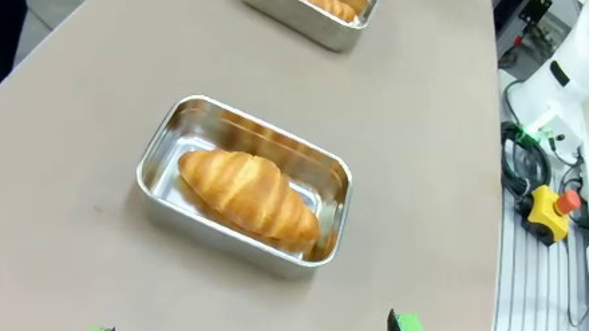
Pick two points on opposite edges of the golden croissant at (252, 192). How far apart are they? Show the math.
Real size ≈ 14.9 cm
Edge pixels: (184, 154), (319, 230)
Size in pixels = √((319 - 184)² + (230 - 154)²) = 155 px
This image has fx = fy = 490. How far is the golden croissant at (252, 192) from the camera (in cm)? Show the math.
Depth = focal length × real size / size in pixels = 490 × 14.9 / 155 = 47.1 cm
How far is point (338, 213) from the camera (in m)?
0.459
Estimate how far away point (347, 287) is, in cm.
46.3
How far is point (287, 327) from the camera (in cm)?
42.4
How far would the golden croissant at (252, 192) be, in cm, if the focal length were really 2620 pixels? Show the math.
Depth = focal length × real size / size in pixels = 2620 × 14.9 / 155 = 251.9 cm
